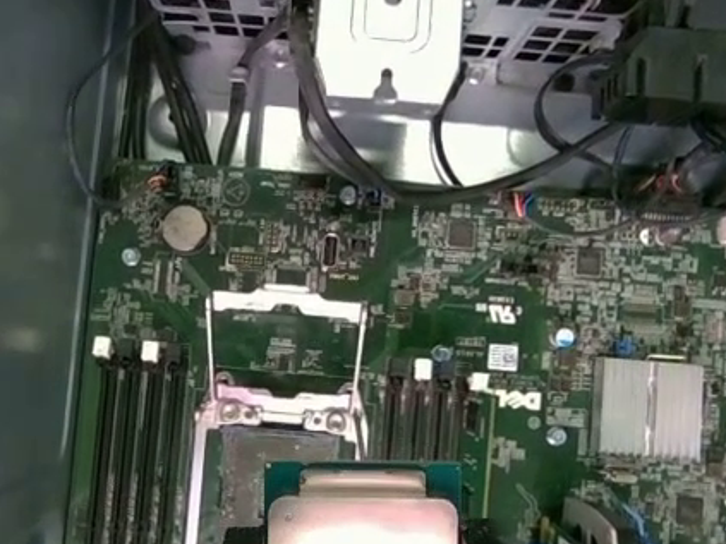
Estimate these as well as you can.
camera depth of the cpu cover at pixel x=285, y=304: 11.9 inches.
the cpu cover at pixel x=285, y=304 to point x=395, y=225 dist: 2.4 inches.
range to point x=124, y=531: 11.3 inches.
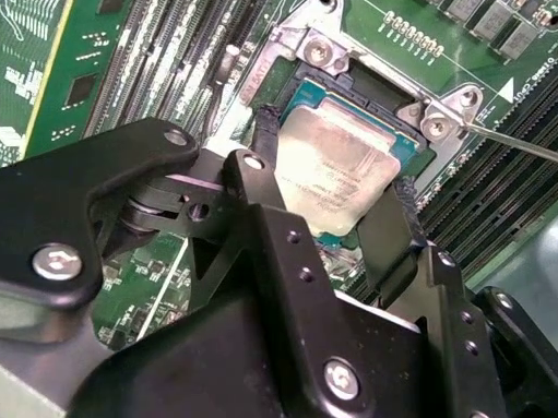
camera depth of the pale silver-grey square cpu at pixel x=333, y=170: 5.7 inches.
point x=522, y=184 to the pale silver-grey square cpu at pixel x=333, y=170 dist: 2.8 inches.
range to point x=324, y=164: 5.7 inches.
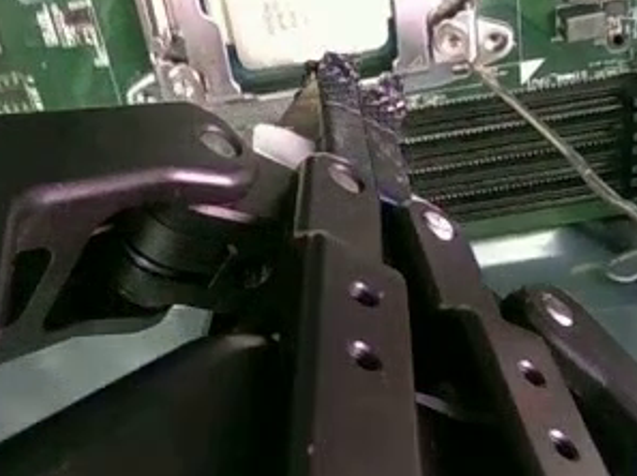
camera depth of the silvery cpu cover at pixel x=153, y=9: 8.1 inches.
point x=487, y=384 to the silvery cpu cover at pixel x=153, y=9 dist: 5.8 inches.
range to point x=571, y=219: 10.0 inches.
